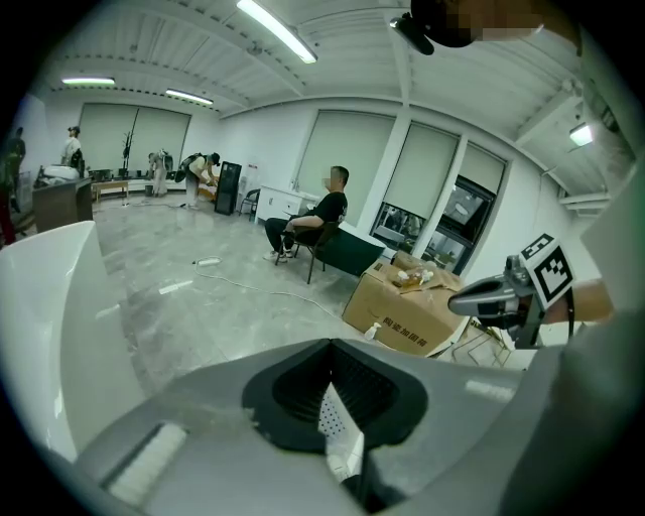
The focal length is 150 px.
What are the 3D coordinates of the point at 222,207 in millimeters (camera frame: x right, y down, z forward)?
(-2109, -1104, 2673)

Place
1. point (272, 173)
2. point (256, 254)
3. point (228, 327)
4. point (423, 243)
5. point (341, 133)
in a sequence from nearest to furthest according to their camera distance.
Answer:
point (228, 327) → point (256, 254) → point (423, 243) → point (341, 133) → point (272, 173)

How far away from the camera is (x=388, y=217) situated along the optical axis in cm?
232.7

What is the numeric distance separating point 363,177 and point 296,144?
4.962 feet

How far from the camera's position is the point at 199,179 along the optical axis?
240.5cm

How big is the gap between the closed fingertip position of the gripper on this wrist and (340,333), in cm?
107.9

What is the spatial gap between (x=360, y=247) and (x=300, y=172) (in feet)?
6.57

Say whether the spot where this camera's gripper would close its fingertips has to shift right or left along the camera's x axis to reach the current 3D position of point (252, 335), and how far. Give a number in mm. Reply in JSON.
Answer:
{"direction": "left", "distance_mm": 453}

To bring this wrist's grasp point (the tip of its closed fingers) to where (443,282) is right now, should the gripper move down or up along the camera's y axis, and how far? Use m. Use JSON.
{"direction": "down", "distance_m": 0.088}

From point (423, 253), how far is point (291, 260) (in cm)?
200.0

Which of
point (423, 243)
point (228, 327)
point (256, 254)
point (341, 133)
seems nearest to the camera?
point (228, 327)

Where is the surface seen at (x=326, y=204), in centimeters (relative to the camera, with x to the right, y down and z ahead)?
(1.0, -48.5, 124.9)

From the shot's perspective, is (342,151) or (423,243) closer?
(423,243)

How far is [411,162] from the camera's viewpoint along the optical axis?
1865mm

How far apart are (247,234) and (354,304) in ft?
6.43

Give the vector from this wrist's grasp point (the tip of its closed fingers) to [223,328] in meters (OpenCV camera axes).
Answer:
(-0.632, 0.362, 0.675)

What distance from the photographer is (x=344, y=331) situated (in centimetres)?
109.2

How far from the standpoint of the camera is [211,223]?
215.8cm

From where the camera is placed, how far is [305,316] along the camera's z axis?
111.2 centimetres

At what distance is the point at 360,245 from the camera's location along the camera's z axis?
72.66 inches

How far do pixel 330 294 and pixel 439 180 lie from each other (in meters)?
2.23

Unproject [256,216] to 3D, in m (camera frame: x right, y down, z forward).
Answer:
(-1.315, -0.858, 2.710)

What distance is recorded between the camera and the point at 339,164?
7.734ft

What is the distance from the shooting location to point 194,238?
1.56 metres

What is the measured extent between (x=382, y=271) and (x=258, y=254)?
1.41 m

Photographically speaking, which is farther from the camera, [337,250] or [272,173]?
[272,173]
